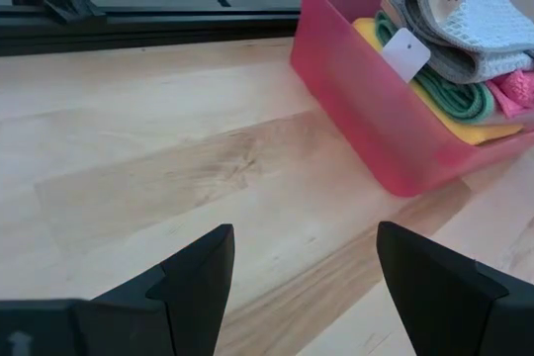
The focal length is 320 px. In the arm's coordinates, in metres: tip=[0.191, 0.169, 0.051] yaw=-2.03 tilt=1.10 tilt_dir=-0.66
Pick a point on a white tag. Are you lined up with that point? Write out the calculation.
White tag: pixel (404, 52)
Going straight down, the gripper lands at: (252, 297)
Error right in the image ≈ 0.082 m
Error up in the image ≈ 0.157 m
Image right, in the arm's axes = (cos(yaw), sin(yaw)) = (cos(-2.03), sin(-2.03)) = (-0.443, -0.896)
Image up, in the arm's axes = (-sin(yaw), cos(yaw)) = (0.896, -0.443)
Move = error right × image right + error up × image up = 0.082 × (-0.443, -0.896) + 0.157 × (0.896, -0.443) = (0.104, -0.143) m
Goal = tip + move = (0.191, 0.169) + (0.104, -0.143) = (0.295, 0.026) m
Length of the move = √(0.104² + (-0.143)²) = 0.177 m
Lined up (within 0.02 m)? 0.177 ≥ 0.02, so no
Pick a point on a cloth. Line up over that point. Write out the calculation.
Cloth: pixel (475, 134)
Going straight down, the gripper lands at: (252, 297)
Error right in the image ≈ 0.152 m
Error up in the image ≈ 0.122 m
Image right, in the arm's axes = (cos(yaw), sin(yaw)) = (cos(-2.03), sin(-2.03)) = (-0.443, -0.896)
Image up, in the arm's axes = (-sin(yaw), cos(yaw)) = (0.896, -0.443)
Move = error right × image right + error up × image up = 0.152 × (-0.443, -0.896) + 0.122 × (0.896, -0.443) = (0.042, -0.190) m
Goal = tip + move = (0.191, 0.169) + (0.042, -0.190) = (0.233, -0.021) m
Length of the move = √(0.042² + (-0.190)²) = 0.195 m
Already lined up (within 0.02 m)? 0.195 ≥ 0.02, so no
